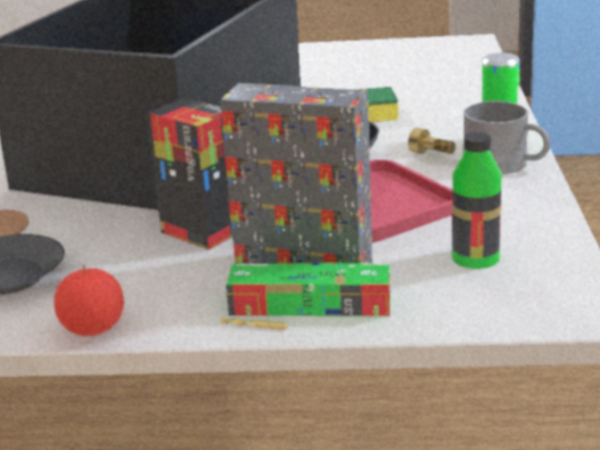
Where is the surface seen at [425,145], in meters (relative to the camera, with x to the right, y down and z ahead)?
(0.182, -0.116, 1.543)

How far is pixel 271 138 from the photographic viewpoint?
3.831ft

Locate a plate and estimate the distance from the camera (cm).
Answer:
[5,263], 130.8 cm

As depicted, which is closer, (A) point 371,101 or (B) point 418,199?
(B) point 418,199

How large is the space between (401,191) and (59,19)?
0.580m

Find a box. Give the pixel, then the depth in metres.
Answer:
[308, 290], 1.153 metres

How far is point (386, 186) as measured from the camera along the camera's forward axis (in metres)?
1.457

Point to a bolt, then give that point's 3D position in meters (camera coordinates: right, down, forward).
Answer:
[426, 142], at (0.184, -0.120, 1.540)

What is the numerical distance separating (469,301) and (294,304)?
0.193 m

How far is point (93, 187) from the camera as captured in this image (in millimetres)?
1459

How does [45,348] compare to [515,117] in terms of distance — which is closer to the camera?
[45,348]

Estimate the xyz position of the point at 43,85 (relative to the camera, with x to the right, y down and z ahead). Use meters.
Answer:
(-0.348, -0.189, 1.416)

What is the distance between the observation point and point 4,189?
1.526 meters

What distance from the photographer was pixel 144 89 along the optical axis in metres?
1.356

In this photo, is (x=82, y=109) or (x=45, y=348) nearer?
(x=45, y=348)

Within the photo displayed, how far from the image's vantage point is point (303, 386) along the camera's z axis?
2.125 meters

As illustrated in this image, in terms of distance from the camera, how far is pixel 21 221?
141.6cm

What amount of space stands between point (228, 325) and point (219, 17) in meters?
0.717

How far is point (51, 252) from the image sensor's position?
4.278ft

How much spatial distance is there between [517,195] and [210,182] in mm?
417
